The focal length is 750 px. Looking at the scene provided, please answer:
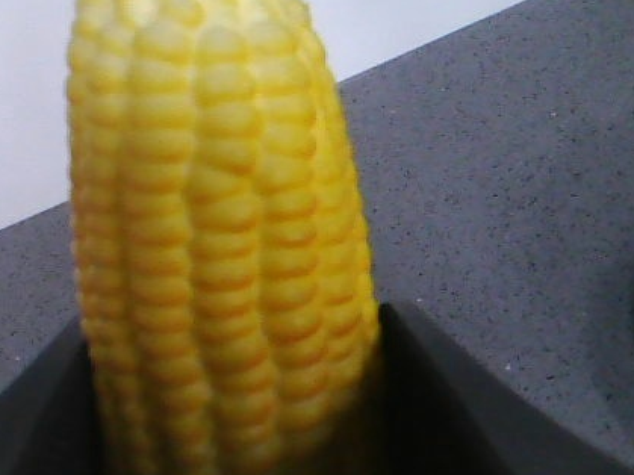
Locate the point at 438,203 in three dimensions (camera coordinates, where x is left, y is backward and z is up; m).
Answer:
(-0.083, -0.530, 0.024)

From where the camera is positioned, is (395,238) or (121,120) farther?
(395,238)

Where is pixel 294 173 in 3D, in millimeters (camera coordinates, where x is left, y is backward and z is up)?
(3, -91, 8)

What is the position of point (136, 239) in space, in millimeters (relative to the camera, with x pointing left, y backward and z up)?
(22, -90, 0)

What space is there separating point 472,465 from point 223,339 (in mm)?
31

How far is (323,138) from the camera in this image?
95 mm

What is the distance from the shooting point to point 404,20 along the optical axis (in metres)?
0.575

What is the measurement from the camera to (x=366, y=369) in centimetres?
10.5

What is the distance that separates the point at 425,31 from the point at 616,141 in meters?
0.163

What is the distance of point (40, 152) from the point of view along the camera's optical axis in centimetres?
52.7

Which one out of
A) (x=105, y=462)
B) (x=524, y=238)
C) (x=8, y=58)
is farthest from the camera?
(x=524, y=238)

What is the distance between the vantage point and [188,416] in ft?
0.310

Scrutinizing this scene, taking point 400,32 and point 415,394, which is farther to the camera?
point 400,32

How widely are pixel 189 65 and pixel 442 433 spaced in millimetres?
53

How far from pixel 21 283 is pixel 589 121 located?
1.396 ft

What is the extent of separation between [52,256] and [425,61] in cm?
32.8

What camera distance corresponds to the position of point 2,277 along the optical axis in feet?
1.784

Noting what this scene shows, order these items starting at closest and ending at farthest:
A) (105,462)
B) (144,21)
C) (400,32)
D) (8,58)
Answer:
(144,21) → (105,462) → (8,58) → (400,32)

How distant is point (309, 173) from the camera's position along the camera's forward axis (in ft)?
0.304

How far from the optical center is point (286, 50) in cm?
9.1

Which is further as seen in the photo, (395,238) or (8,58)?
(395,238)

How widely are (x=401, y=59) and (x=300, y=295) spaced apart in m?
0.531

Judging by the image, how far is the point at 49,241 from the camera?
55.5 centimetres
